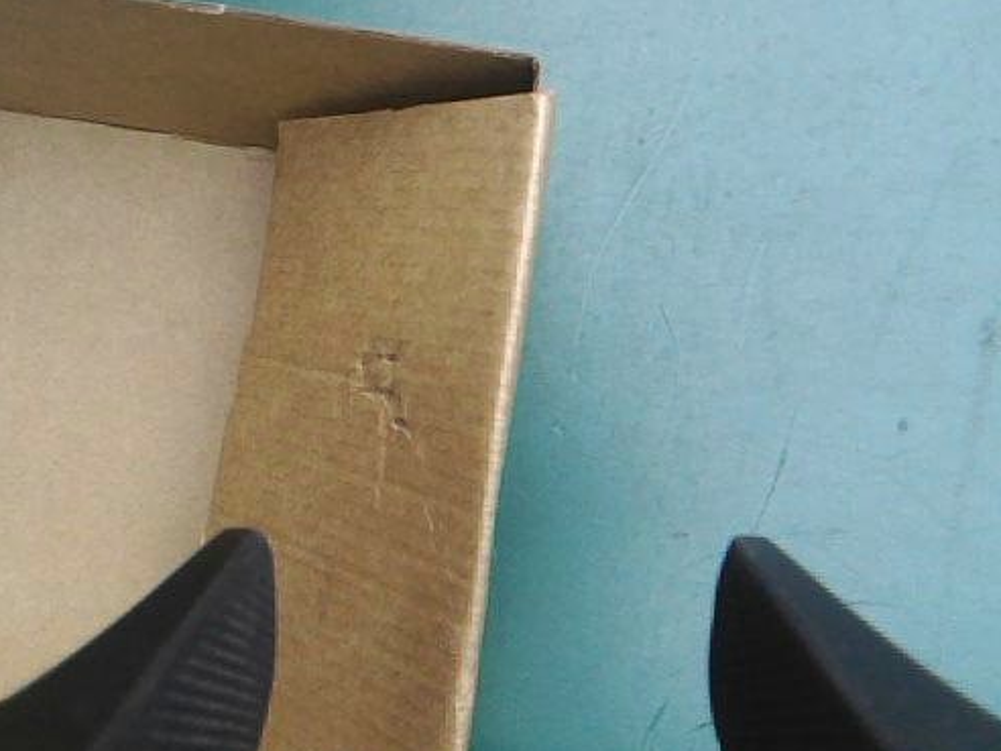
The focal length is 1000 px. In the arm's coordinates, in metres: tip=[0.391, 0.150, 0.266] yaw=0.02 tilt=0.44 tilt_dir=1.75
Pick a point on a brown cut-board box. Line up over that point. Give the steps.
Brown cut-board box: pixel (102, 365)
Going straight down, the gripper lands at: (529, 489)
Gap right in the picture ≈ -0.129 m
Gap up in the picture ≈ 0.036 m
Picture right, in the arm's axes = (cos(yaw), sin(yaw)) = (cos(0.02), sin(0.02)) = (1.000, 0.020)
Picture up, in the arm's axes = (-sin(yaw), cos(yaw)) = (-0.020, 1.000)
Move = gap right * picture right + gap up * picture up = -0.129 * (1.000, 0.020) + 0.036 * (-0.020, 1.000) = (-0.130, 0.033) m
Goal = tip + move = (0.391, 0.150) + (-0.130, 0.033) = (0.261, 0.183) m
Length of the move = sqrt((-0.130)^2 + 0.033^2) = 0.134 m
Lined up to begin with (within 0.02 m)? 0.134 >= 0.02, so no
